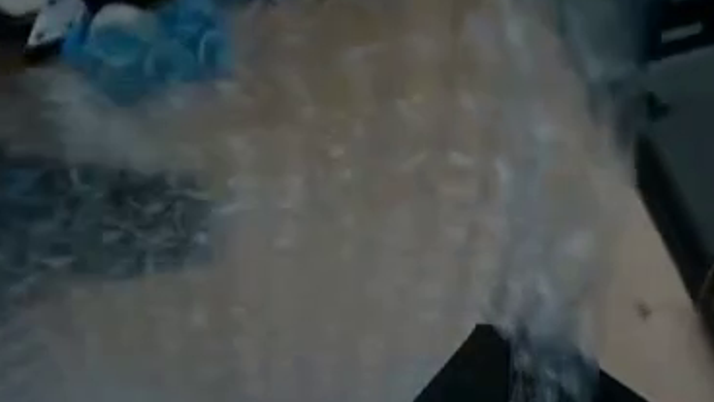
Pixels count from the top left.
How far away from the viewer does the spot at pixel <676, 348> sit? 0.284 m
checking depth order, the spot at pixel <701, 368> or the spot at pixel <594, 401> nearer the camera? The spot at pixel <594, 401>
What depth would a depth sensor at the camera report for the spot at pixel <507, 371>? 0.083 m
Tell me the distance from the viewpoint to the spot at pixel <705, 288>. 0.269 m
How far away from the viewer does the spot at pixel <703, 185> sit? 0.343 m
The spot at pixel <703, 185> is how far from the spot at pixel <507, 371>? 0.319 m
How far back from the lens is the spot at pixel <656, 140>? 0.373 m
